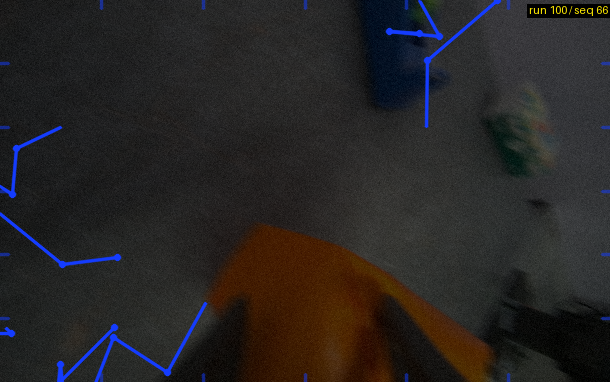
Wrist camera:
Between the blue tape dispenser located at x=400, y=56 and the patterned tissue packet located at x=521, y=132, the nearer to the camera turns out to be the blue tape dispenser.
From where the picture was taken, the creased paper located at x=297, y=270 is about 0.096 metres away.
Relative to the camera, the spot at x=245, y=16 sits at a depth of 0.207 metres.
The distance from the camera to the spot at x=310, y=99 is 0.235 metres.
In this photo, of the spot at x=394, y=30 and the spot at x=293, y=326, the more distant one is the spot at x=394, y=30.
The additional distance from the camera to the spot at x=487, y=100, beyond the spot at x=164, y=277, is 0.251 metres.
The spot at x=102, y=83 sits 0.156 metres from the camera.
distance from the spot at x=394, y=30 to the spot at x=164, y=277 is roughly 0.312 metres
